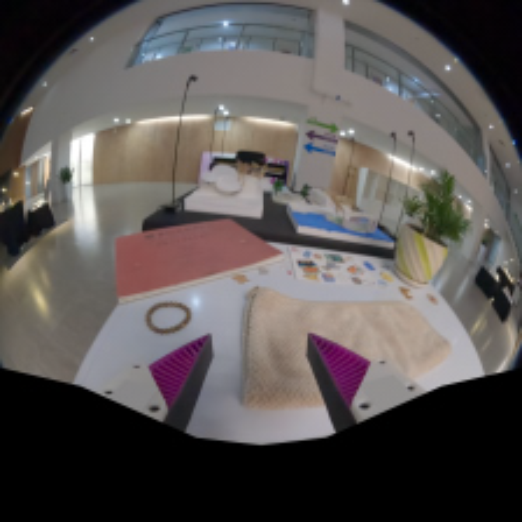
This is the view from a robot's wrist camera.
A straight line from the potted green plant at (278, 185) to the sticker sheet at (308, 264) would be 845 mm long.
